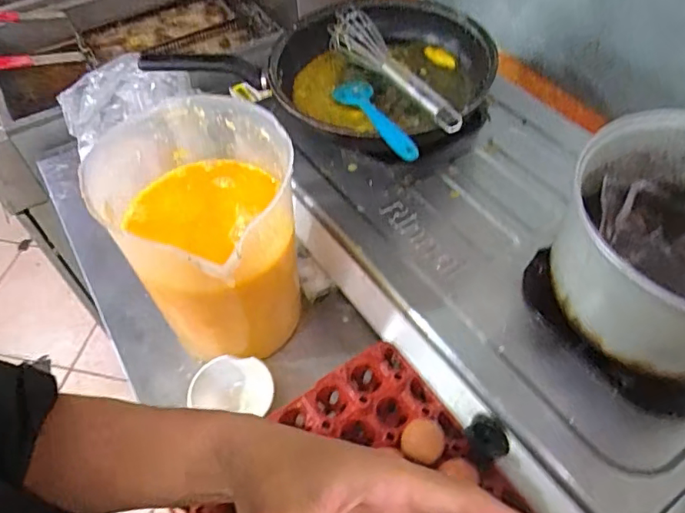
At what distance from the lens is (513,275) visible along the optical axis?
0.60 m

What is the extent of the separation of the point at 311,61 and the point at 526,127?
0.32 metres

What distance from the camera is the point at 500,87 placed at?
30.81 inches

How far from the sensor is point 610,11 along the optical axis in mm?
779

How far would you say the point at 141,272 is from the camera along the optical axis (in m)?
0.52

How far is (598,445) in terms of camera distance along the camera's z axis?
0.49m

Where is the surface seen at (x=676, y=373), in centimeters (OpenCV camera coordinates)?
(27.9, 9.8, 45.0)

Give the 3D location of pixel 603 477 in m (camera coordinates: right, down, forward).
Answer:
(0.231, 0.196, 0.478)

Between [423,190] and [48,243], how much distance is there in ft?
2.63

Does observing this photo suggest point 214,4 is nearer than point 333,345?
No

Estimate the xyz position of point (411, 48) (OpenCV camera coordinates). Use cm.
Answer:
(10.0, -30.2, 78.3)

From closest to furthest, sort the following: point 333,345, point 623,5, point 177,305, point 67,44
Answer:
point 177,305 < point 333,345 < point 623,5 < point 67,44

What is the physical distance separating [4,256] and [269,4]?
4.426 feet

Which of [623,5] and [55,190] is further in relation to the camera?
[55,190]

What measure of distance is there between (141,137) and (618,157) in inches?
19.33

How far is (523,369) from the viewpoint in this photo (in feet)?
1.76

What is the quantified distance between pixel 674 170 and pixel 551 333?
0.675ft

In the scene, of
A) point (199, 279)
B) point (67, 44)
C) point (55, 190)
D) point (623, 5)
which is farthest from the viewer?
point (67, 44)

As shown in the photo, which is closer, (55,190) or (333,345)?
(333,345)

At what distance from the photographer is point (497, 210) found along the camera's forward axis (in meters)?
0.67

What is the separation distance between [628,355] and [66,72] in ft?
3.57

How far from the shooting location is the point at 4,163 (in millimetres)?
920

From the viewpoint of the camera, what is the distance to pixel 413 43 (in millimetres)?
781
